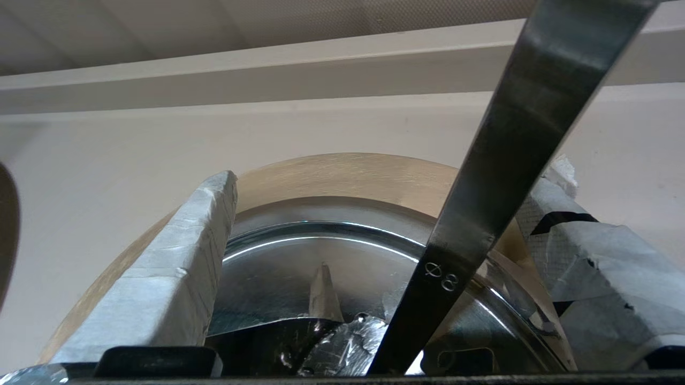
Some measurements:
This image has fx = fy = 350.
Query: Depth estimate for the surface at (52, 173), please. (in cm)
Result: Roughly 24.5 centimeters
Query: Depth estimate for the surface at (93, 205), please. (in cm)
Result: Roughly 22.1 centimeters
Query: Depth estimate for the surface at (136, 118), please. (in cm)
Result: Roughly 24.2 centimeters
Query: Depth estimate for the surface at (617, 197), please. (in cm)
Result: Roughly 12.7 centimeters
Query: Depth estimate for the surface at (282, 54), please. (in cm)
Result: Roughly 18.1 centimeters
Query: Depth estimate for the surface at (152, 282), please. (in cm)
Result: Roughly 7.6 centimeters
